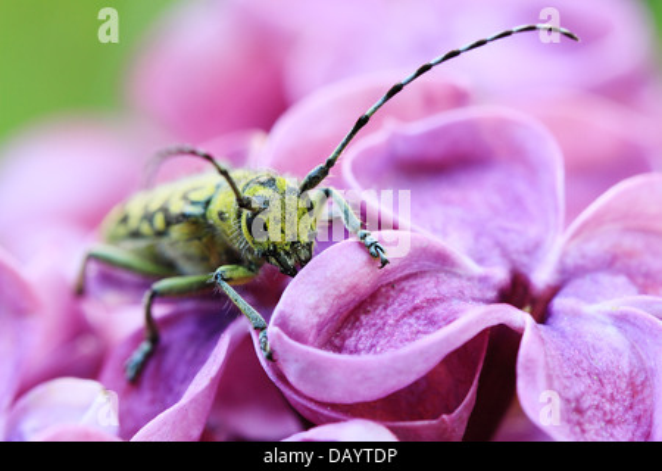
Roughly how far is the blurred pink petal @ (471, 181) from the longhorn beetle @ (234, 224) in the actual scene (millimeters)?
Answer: 9 mm.
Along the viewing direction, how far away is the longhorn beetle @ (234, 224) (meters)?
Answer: 0.046 m.
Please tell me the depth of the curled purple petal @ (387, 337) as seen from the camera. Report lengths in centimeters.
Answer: 4.2 cm.
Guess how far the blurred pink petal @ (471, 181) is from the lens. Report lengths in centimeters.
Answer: 5.0 cm.
